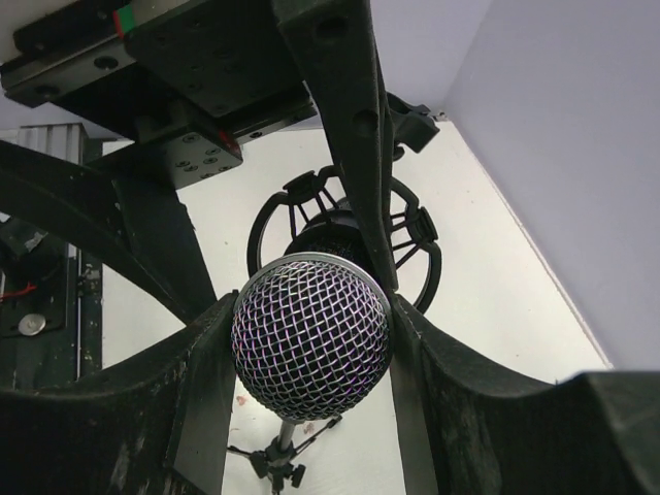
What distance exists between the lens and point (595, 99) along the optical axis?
59.4 cm

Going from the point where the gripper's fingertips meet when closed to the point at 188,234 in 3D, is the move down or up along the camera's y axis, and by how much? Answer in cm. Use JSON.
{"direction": "up", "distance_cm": 2.7}

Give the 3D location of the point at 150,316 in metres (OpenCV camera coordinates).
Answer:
(-0.248, 0.090, 0.546)

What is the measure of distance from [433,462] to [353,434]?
46.7 cm

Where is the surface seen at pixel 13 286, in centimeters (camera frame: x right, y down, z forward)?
(-42.2, 4.8, 52.9)

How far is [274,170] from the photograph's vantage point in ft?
2.393

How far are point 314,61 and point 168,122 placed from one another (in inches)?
2.93

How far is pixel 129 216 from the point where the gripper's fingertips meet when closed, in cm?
7.8

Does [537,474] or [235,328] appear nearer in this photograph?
[537,474]

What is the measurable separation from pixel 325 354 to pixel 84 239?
9.8 cm

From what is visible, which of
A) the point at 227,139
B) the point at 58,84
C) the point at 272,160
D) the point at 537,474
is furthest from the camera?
the point at 272,160

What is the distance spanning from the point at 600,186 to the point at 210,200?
2.005 ft

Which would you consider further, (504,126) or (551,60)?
(504,126)

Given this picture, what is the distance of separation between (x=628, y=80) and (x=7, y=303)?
88.0cm

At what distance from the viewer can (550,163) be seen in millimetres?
688

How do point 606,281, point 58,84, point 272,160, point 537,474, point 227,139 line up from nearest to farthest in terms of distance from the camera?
point 537,474 → point 58,84 → point 227,139 → point 606,281 → point 272,160

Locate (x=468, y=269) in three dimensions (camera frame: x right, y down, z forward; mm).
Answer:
(229, 34, 682)

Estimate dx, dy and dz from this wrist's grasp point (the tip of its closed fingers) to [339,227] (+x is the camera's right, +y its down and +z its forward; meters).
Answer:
(0.009, -0.030, 0.035)

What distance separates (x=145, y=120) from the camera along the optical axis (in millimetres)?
150

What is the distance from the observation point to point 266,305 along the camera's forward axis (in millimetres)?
115

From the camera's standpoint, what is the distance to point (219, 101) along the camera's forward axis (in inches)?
5.37

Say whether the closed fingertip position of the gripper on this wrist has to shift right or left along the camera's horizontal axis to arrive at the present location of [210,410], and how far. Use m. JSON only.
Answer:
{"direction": "left", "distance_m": 0.025}

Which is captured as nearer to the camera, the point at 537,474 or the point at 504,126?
the point at 537,474

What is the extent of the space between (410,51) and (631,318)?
605mm

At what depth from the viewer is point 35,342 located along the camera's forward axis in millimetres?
501

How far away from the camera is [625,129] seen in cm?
56.1

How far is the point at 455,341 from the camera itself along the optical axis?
0.097 m
